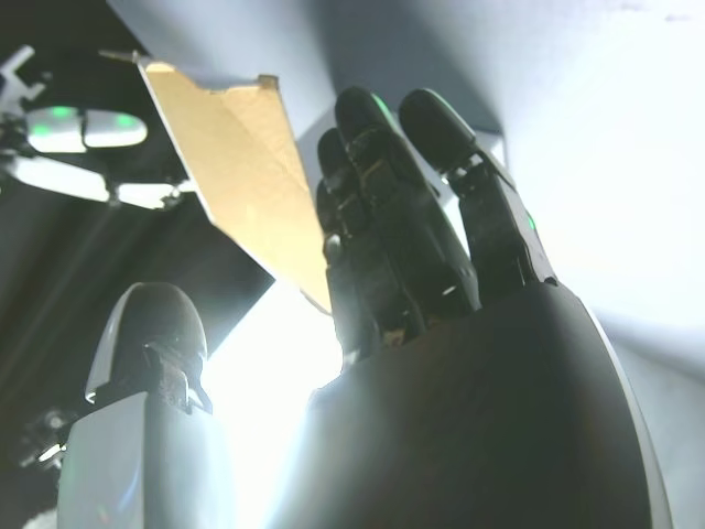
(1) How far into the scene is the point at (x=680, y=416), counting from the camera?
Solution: About 337 mm from the camera.
